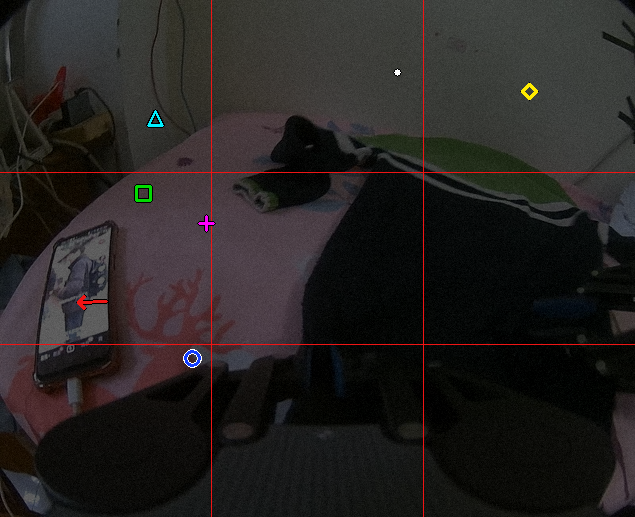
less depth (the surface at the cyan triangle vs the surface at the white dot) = surface at the white dot
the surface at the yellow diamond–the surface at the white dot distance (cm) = 25.8
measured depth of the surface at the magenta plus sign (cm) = 25.7
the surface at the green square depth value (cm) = 29.3
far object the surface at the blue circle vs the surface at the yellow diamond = surface at the yellow diamond
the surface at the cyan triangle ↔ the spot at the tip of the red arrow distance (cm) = 52.8
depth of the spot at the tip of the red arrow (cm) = 17.1
